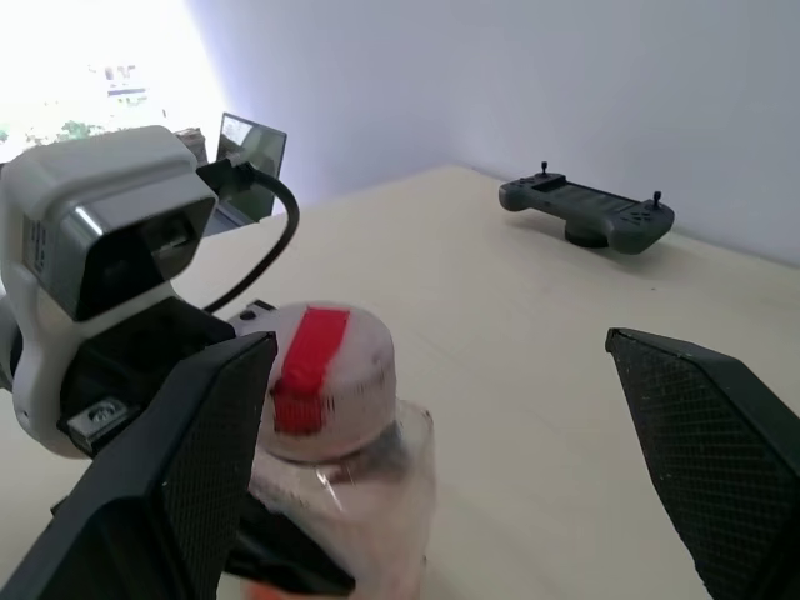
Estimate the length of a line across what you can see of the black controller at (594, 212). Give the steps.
Physical size ≈ 21.0 cm
Endpoints: (500, 188), (668, 231)
Size in the image = √((668 − 500)² + (231 − 188)²) = 173 px
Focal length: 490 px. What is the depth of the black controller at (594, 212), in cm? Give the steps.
Distance from the camera = focal length × physical size / size in the image = 490 × 21.0 / 173 = 59.5 cm
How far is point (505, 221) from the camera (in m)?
0.683
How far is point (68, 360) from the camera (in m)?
0.156
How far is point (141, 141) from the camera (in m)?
0.134
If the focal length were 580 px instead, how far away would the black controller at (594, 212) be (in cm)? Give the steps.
Distance from the camera = focal length × physical size / size in the image = 580 × 21.0 / 173 = 70.4 cm
